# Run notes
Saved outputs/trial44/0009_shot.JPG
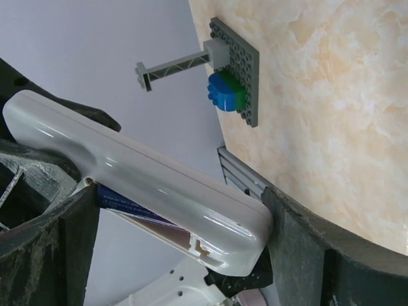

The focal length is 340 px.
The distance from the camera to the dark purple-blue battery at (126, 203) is 5.4 inches.
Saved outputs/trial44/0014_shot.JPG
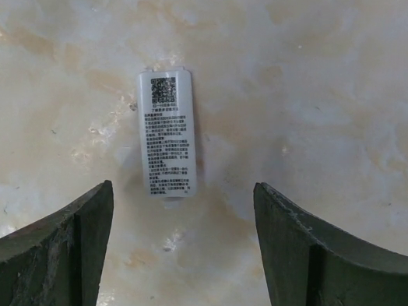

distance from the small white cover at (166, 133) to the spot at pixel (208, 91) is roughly 1.0 inches
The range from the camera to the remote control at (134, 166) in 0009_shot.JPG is 5.1 inches.
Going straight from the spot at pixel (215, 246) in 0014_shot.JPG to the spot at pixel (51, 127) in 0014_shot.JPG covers 3.8 inches.
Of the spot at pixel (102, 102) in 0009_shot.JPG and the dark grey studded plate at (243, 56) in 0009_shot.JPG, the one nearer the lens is the dark grey studded plate at (243, 56) in 0009_shot.JPG.
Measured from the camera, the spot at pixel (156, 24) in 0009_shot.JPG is 25.2 inches away.
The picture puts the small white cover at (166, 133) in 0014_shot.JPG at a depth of 6.0 inches.
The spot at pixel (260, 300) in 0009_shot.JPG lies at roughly 33.8 inches from the camera.
